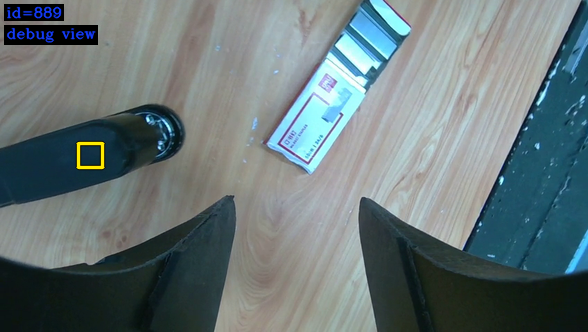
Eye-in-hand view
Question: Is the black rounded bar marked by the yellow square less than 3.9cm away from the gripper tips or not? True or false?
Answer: false

